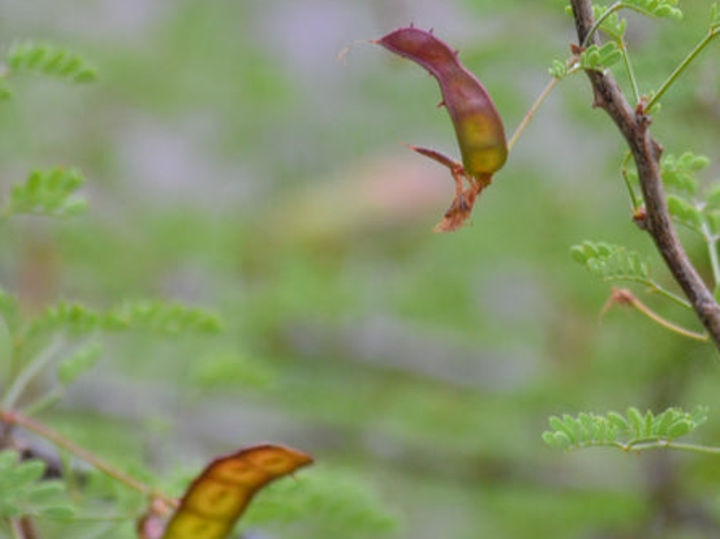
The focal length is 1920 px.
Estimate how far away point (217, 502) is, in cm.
30.6
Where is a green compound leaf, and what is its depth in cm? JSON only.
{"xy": [622, 430], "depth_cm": 28.1}
